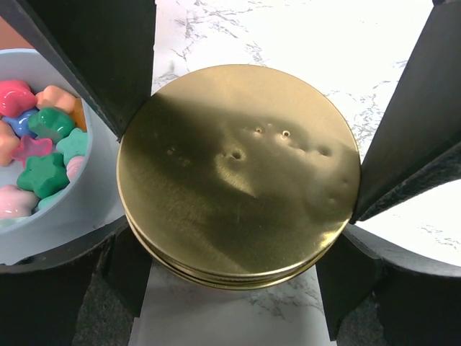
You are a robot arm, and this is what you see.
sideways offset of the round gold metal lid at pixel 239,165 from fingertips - 0.3 cm to the right
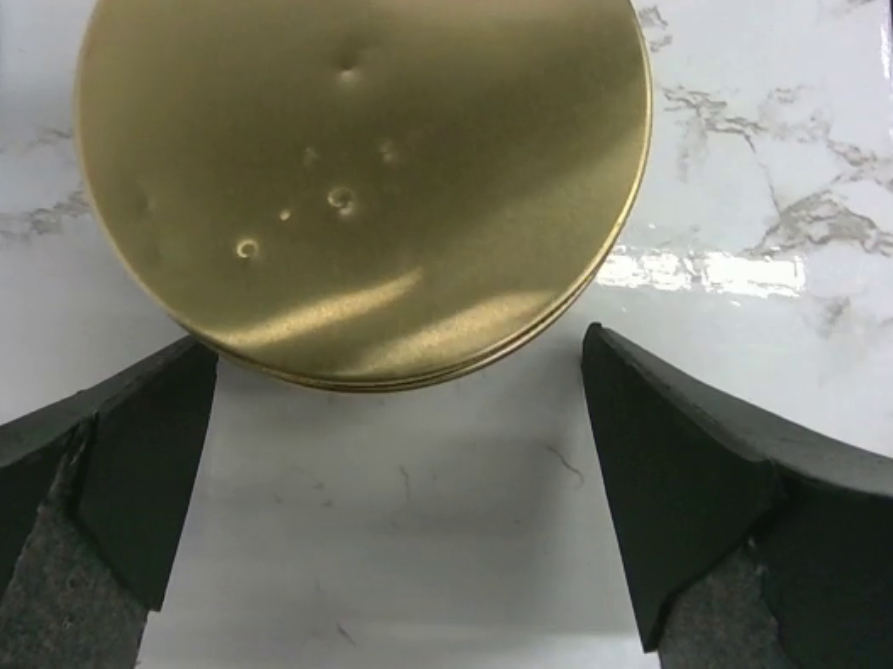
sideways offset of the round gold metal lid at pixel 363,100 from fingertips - 0.4 cm to the left
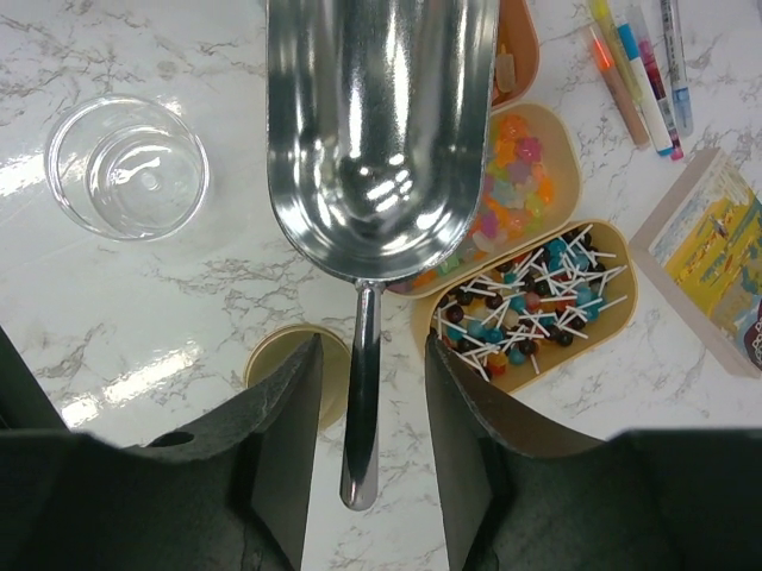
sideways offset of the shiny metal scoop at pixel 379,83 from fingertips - 0.2 cm to the right
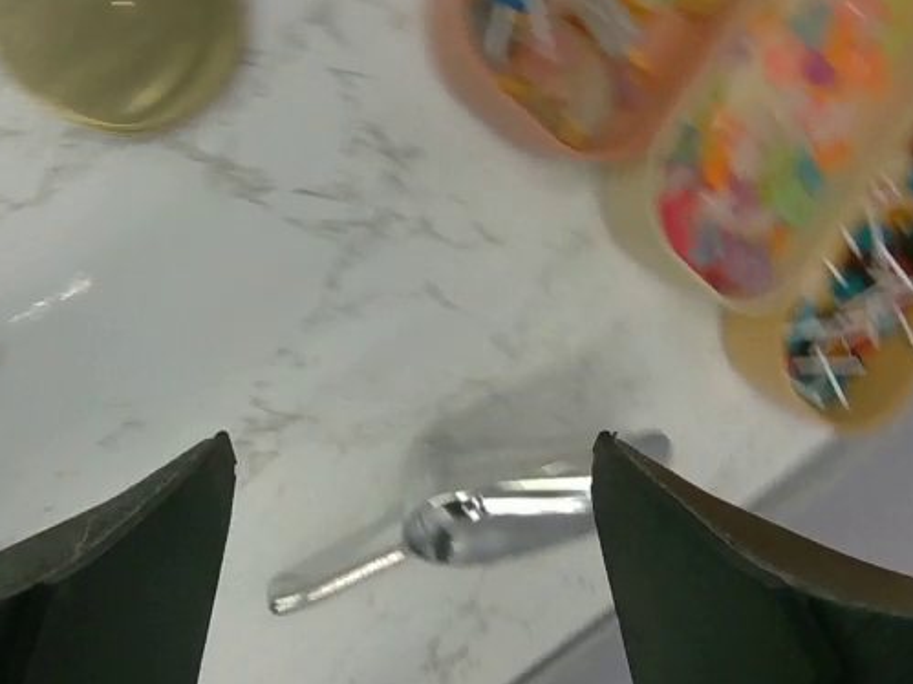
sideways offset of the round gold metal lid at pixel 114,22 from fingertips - 9.7 cm to the left
